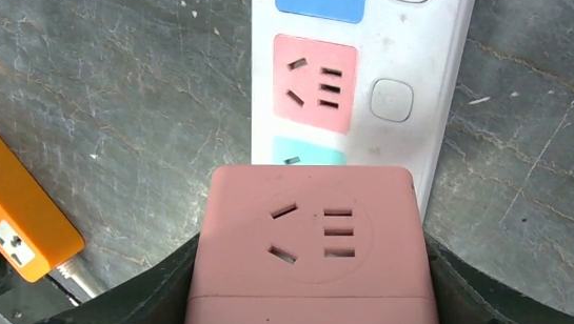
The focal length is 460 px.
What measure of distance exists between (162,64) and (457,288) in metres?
0.200

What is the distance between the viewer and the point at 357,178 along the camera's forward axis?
128mm

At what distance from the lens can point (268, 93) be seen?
188 millimetres

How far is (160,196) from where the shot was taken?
0.956 ft

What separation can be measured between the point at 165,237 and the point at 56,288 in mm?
168

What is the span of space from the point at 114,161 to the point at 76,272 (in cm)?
12.2

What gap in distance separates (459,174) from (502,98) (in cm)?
3.8

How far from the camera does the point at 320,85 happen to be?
175 millimetres

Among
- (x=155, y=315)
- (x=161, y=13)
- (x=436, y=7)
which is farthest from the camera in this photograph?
(x=161, y=13)

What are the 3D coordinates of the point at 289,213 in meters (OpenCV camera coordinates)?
(0.001, 0.014, 0.120)

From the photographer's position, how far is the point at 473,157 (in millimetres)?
189

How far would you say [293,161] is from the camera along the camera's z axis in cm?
19.6

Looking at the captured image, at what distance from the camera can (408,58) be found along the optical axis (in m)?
0.156

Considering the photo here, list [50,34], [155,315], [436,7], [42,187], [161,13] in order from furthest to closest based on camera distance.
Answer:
[42,187] → [50,34] → [161,13] → [436,7] → [155,315]

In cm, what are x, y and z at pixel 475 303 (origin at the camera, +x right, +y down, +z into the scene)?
(3.6, 2.7, 8.4)

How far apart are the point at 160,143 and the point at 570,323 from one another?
236 millimetres

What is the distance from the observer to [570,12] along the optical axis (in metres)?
0.153

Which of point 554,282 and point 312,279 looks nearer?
point 312,279

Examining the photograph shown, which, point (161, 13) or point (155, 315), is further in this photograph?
point (161, 13)

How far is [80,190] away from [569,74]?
0.302 m

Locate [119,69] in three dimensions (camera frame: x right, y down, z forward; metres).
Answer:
(-0.092, -0.051, 0.262)

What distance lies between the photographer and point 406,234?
0.114 metres

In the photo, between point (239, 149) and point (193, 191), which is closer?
point (239, 149)
